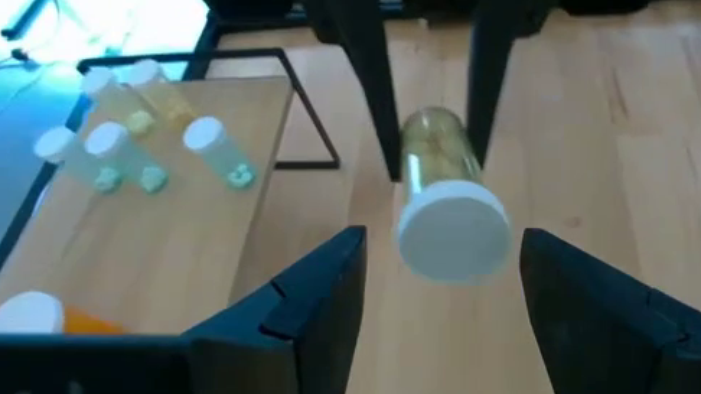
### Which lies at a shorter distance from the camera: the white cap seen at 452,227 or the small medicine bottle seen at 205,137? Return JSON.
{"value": "white cap"}

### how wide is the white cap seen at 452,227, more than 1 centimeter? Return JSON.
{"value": true}

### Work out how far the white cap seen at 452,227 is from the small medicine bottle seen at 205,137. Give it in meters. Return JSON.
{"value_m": 0.253}

